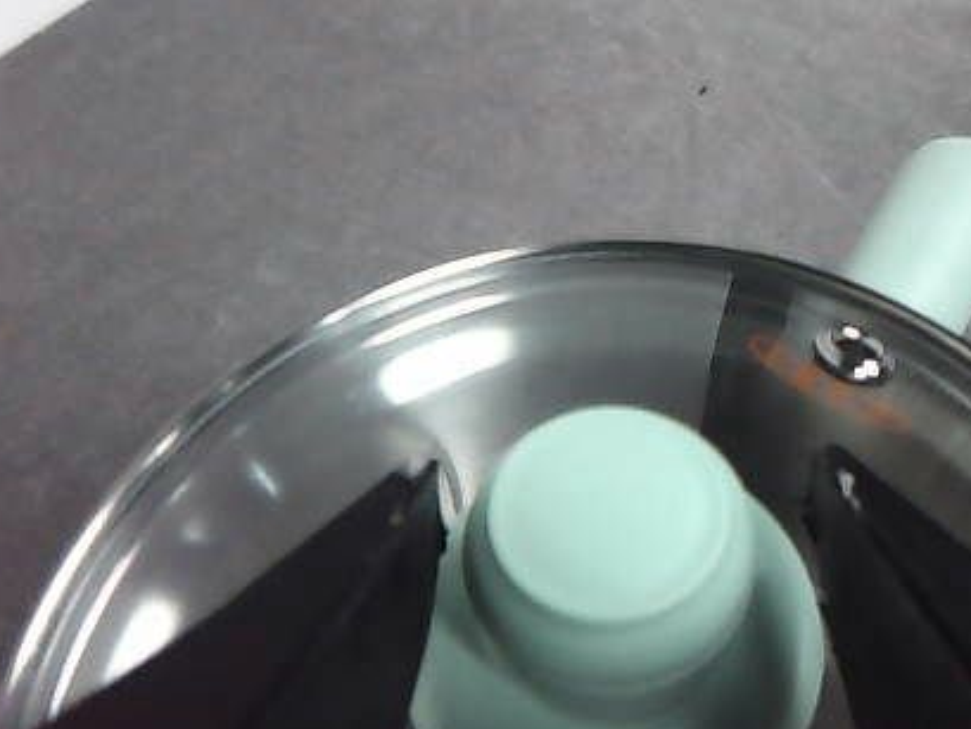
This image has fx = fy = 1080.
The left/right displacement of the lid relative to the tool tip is 2.6 cm to the right.
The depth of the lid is 19.7 cm.
